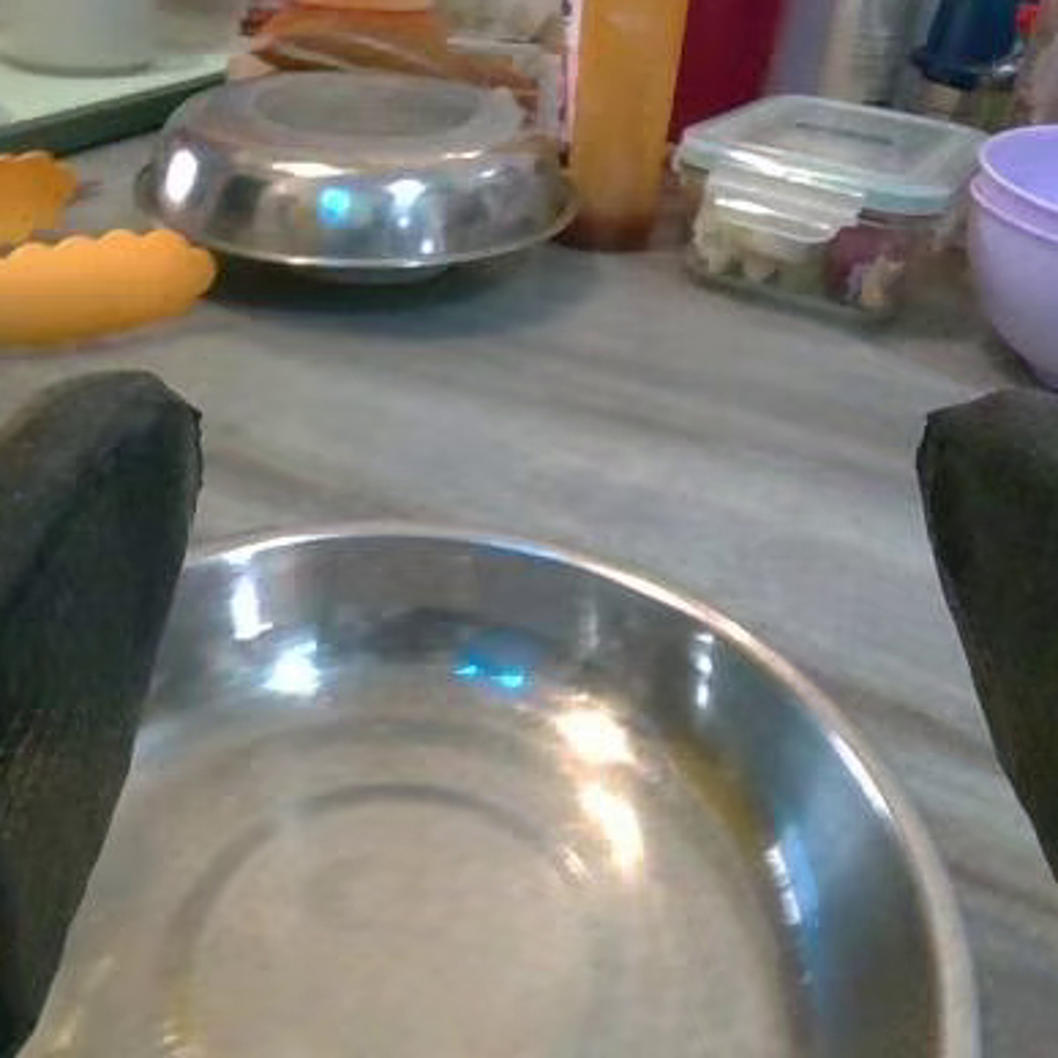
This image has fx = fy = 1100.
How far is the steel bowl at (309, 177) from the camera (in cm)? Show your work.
Actual span ≈ 16.3 cm
Edges: (143, 177), (563, 177)
Span in pixels = 563 − 143 = 420 px
Depth = focal length × actual span ÷ span in pixels = 1100 × 16.3 ÷ 420 = 42.7 cm
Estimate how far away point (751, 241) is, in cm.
42.6
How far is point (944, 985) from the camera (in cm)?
15.3
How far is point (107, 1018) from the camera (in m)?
0.158
